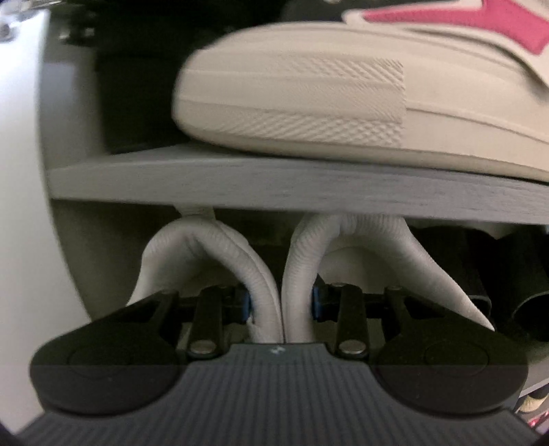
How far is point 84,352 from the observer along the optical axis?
0.05 m

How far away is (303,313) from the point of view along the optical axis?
0.10 metres

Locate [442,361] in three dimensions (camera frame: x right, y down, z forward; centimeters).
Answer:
(4.0, 3.3, 4.7)

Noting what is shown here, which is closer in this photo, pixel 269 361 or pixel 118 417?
pixel 118 417

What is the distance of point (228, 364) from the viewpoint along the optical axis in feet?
0.17

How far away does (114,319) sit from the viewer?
65 mm

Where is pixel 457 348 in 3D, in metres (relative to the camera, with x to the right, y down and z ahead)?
(0.047, 0.032, 0.050)

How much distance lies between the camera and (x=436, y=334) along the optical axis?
2.25 inches

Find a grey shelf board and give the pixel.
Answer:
(240, 185)

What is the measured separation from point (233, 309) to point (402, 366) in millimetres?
63

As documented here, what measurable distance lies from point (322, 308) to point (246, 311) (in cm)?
3.0

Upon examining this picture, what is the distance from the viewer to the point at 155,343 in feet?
0.18

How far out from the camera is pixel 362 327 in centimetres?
6.8

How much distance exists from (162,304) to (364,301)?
0.07m

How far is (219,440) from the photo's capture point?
32 mm
